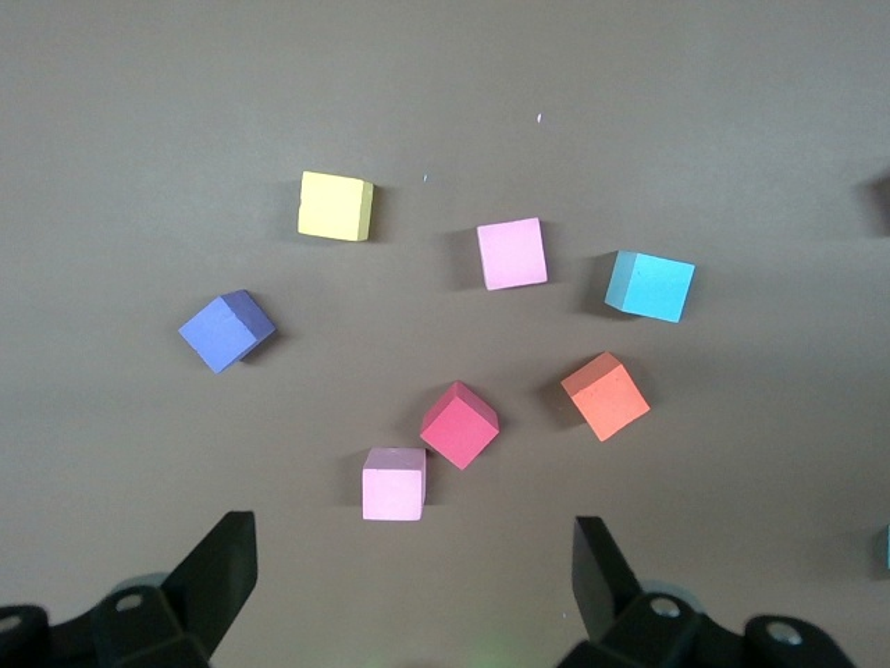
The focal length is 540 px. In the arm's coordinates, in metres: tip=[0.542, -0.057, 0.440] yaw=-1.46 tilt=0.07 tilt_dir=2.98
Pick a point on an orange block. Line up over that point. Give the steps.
Orange block: pixel (601, 388)
Where the gripper would land: (448, 331)
Error right in the image ≈ 0.158 m
Error up in the image ≈ -0.055 m
Image right, in the arm's axes = (cos(yaw), sin(yaw)) = (cos(-1.46), sin(-1.46)) = (0.111, -0.994)
Image up, in the arm's axes = (-sin(yaw), cos(yaw)) = (0.994, 0.111)
Move = error right × image right + error up × image up = 0.158 × (0.111, -0.994) + (-0.055) × (0.994, 0.111) = (-0.037, -0.163) m
New position = tip + move = (0.542, -0.057) + (-0.037, -0.163) = (0.505, -0.220) m
Length of the move = √((-0.037)² + (-0.163)²) = 0.167 m
Already lined up (within 0.02 m)? 0.167 ≥ 0.02, so no
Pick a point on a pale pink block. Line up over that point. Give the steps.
Pale pink block: pixel (394, 473)
Where the gripper would land: (448, 331)
Error right in the image ≈ -0.059 m
Error up in the image ≈ -0.145 m
Image right, in the arm's axes = (cos(yaw), sin(yaw)) = (cos(-1.46), sin(-1.46)) = (0.111, -0.994)
Image up, in the arm's axes = (-sin(yaw), cos(yaw)) = (0.994, 0.111)
Move = error right × image right + error up × image up = -0.059 × (0.111, -0.994) + (-0.145) × (0.994, 0.111) = (-0.151, 0.043) m
New position = tip + move = (0.542, -0.057) + (-0.151, 0.043) = (0.391, -0.014) m
Length of the move = √((-0.151)² + 0.043²) = 0.157 m
Already lined up (within 0.02 m)? 0.157 ≥ 0.02, so no
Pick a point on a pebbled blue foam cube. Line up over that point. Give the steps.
Pebbled blue foam cube: pixel (230, 326)
Where the gripper would land: (448, 331)
Error right in the image ≈ -0.221 m
Error up in the image ≈ 0.018 m
Image right, in the arm's axes = (cos(yaw), sin(yaw)) = (cos(-1.46), sin(-1.46)) = (0.111, -0.994)
Image up, in the arm's axes = (-sin(yaw), cos(yaw)) = (0.994, 0.111)
Move = error right × image right + error up × image up = -0.221 × (0.111, -0.994) + 0.018 × (0.994, 0.111) = (-0.007, 0.222) m
New position = tip + move = (0.542, -0.057) + (-0.007, 0.222) = (0.535, 0.165) m
Length of the move = √((-0.007)² + 0.222²) = 0.222 m
Already lined up (within 0.02 m)? 0.222 ≥ 0.02, so no
